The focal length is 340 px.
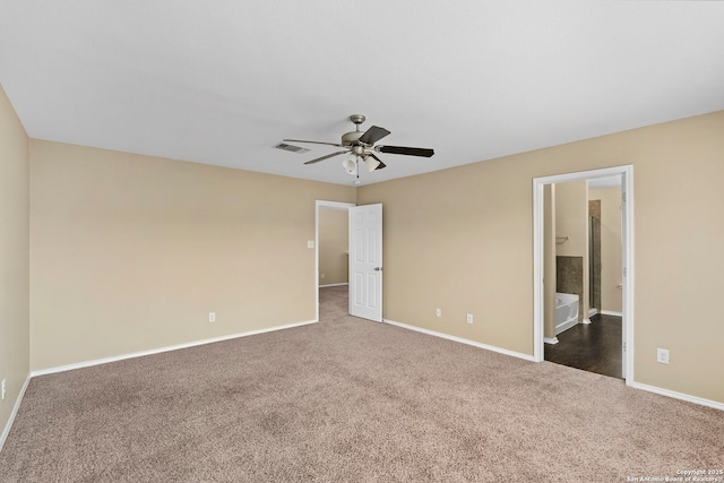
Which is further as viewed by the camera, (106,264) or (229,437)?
(106,264)

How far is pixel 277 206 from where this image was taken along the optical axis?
17.5ft

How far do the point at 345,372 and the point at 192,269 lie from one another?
8.19 ft

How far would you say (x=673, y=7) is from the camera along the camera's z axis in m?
1.57

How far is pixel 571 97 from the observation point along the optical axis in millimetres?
2545

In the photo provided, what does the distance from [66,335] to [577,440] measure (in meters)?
4.86

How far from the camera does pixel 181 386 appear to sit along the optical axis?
323cm

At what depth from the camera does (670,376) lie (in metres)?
3.01

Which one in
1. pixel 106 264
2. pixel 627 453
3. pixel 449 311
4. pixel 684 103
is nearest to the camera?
pixel 627 453

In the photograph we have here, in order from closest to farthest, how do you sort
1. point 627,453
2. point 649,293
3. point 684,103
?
point 627,453 → point 684,103 → point 649,293

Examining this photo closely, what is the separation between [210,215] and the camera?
468 centimetres

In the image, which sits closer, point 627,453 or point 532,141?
point 627,453

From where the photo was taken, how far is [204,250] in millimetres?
4617

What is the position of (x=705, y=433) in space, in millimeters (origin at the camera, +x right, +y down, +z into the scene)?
(2443, 1369, 2420)

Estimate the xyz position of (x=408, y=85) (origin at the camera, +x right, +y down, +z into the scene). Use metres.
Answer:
(0.32, -1.08, 2.35)

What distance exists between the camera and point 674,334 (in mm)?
2998

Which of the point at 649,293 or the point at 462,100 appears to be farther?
the point at 649,293

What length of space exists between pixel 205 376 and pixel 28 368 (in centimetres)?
172

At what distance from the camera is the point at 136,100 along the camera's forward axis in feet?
8.41

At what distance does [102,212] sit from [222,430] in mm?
2931

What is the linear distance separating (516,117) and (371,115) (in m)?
1.25

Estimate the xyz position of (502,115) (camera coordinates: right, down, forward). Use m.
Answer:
(1.20, -1.07, 2.90)

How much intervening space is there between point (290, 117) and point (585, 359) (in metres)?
4.19
